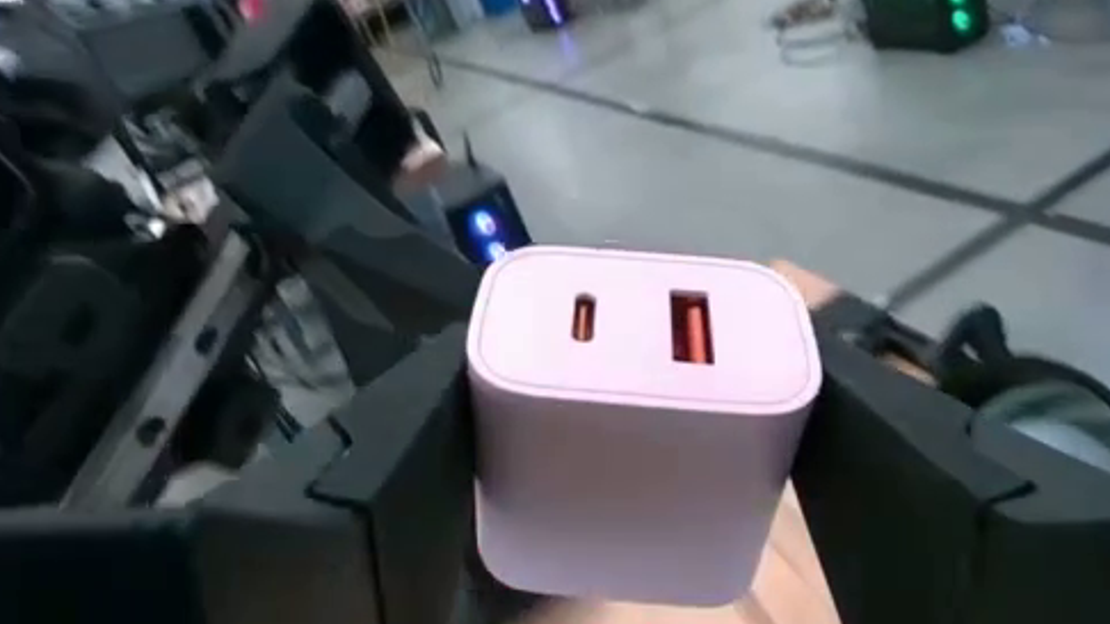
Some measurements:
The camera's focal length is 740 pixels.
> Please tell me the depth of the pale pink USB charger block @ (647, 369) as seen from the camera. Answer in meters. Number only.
0.083
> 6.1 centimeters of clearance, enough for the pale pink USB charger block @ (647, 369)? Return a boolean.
true
